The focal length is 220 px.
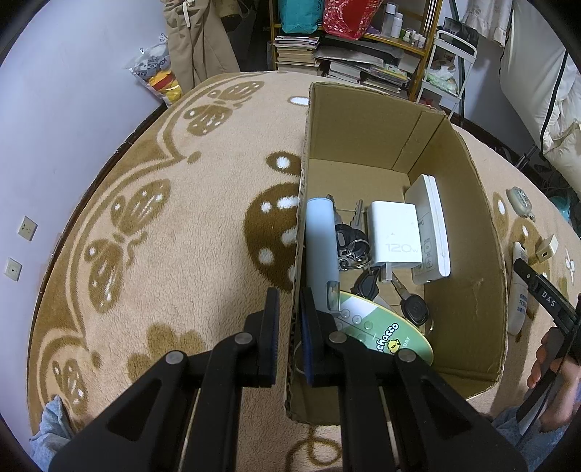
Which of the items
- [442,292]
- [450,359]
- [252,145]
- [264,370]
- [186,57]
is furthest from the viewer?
[186,57]

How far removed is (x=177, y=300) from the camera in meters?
0.199

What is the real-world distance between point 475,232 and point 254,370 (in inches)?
7.22

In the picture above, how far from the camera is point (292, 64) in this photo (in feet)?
2.683

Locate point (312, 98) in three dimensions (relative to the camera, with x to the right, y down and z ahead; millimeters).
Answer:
(22, -124, 172)

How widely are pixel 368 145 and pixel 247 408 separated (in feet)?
0.977

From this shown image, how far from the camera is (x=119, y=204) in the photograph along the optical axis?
0.262 metres

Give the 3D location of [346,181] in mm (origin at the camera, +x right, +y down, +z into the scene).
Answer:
(69, -65, 250)

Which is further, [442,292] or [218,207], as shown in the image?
[218,207]

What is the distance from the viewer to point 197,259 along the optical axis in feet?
0.713

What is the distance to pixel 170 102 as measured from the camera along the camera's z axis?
0.867m

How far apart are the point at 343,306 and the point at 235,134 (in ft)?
0.880

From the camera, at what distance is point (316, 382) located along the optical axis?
2.51 inches

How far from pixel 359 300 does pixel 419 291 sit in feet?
0.246

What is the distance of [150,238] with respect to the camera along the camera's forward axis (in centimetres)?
23.1

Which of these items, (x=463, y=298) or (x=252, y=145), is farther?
(x=252, y=145)

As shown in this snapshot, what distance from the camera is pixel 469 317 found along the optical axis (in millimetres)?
126

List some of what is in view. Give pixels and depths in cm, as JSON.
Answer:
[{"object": "cardboard box", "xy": [468, 217], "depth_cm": 14.4}, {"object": "white charger", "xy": [395, 236], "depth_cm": 19.5}, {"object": "pale blue tube", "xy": [321, 247], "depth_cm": 18.9}, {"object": "green oval card", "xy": [381, 326], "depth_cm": 17.7}]
